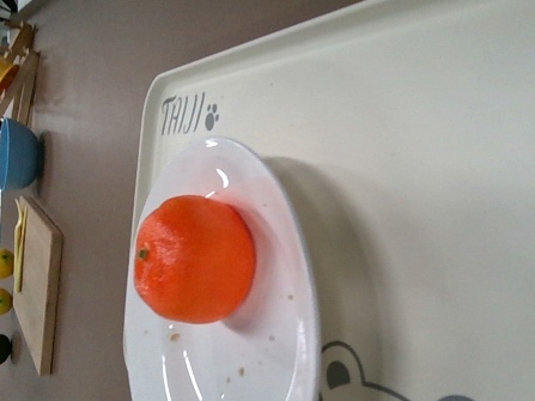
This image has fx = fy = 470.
**Question:** Would the robot find the orange @ (196, 259) too wide for its fingers, which open to 3 centimeters? (yes/no)
**Answer:** yes

**Question:** in terms of distance from the camera, is the orange @ (196, 259) farther or closer than the tray @ (488, 219)?
**Answer:** farther

**Question:** From the viewpoint of the camera, is the orange @ (196, 259) to the right or left of the tray @ (488, 219)?
**Answer:** left

